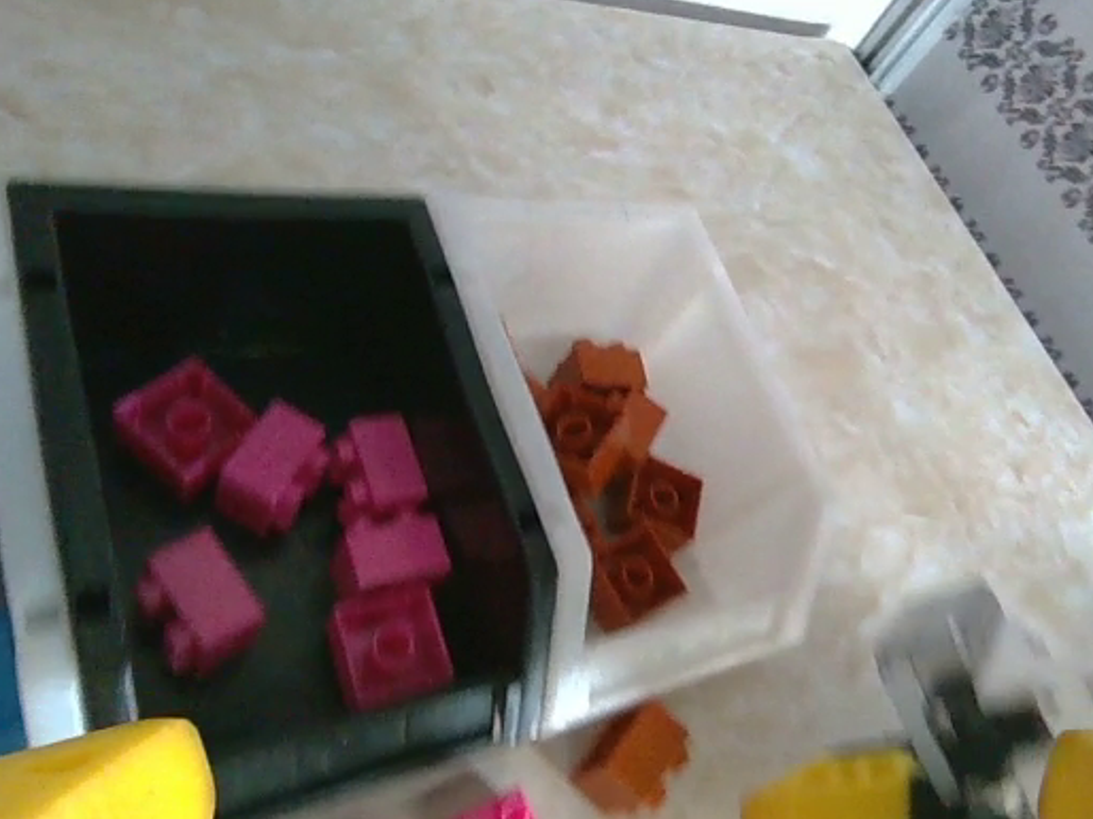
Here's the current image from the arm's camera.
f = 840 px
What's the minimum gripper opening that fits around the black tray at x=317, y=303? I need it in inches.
The black tray at x=317, y=303: about 4.6 in.

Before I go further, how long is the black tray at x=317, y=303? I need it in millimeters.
176 mm or so.

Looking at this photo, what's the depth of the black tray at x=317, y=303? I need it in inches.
11.9 in, roughly.

